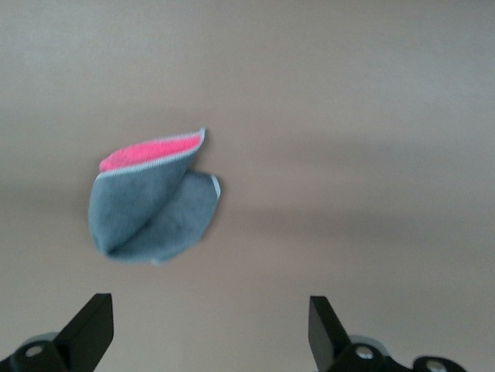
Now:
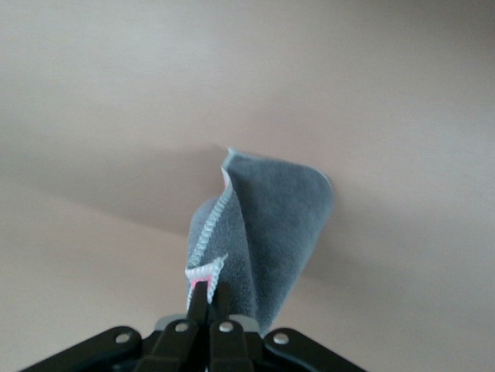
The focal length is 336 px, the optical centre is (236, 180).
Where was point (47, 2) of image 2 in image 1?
out of view
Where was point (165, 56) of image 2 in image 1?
out of view
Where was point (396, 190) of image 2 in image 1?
[141, 103]
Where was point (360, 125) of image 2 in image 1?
[85, 48]
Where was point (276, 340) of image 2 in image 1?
on the gripper
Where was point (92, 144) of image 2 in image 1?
out of view
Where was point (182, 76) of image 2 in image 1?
out of view
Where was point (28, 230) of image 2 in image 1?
out of view
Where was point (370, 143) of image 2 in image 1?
[100, 63]
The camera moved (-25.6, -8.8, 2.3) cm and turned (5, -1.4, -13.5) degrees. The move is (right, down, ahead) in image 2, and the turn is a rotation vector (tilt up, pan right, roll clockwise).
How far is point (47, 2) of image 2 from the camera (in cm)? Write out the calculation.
Same point in image 1: out of view, so can't triangulate
Depth by eye ≈ 36.1 cm
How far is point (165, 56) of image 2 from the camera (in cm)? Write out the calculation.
Same point in image 1: out of view, so can't triangulate
Depth by eye ≈ 36.2 cm
